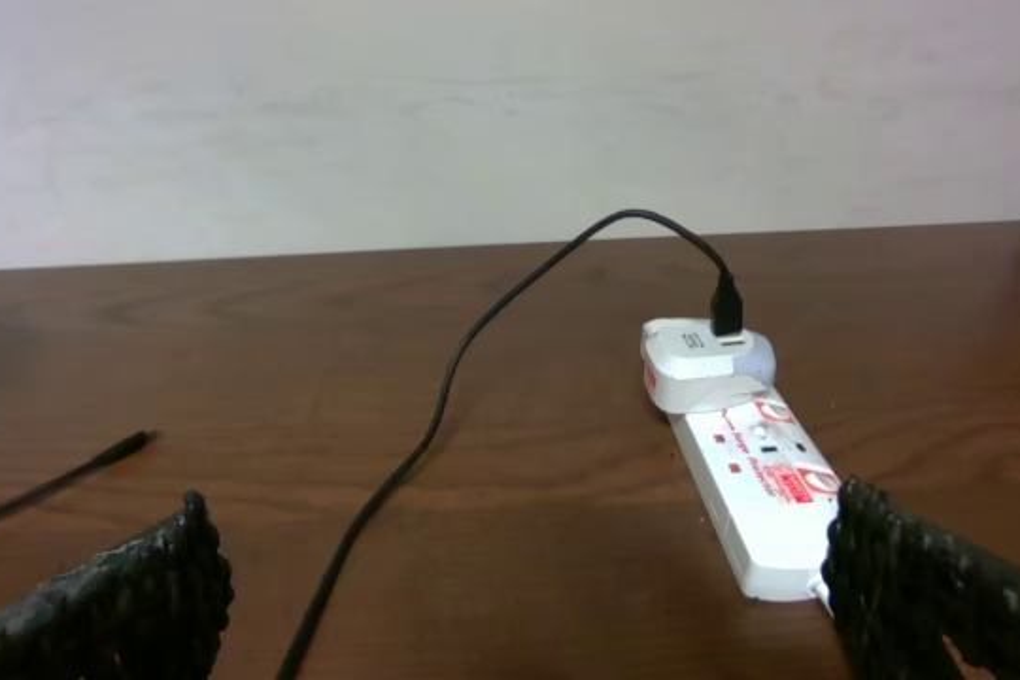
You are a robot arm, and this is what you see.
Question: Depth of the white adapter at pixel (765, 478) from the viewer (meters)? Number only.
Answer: 0.296

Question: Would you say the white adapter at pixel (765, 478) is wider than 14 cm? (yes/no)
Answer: No.

